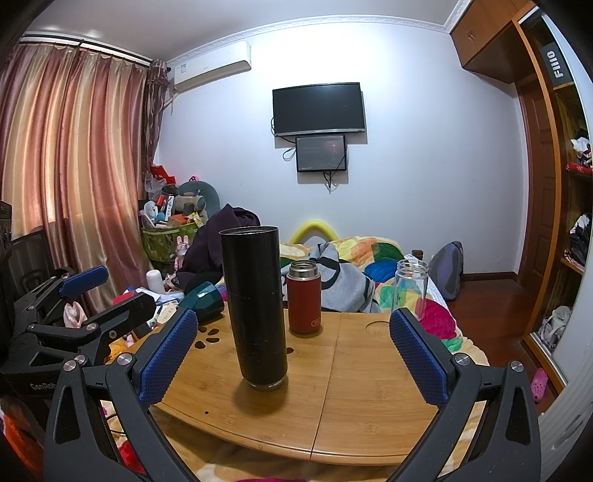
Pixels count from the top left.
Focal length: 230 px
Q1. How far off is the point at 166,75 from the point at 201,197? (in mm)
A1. They're about 1571 mm apart.

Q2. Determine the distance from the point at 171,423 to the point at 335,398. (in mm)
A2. Somewhere around 216 mm.

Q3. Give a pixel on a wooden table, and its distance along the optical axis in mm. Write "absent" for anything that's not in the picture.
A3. 371,389, 247 mm

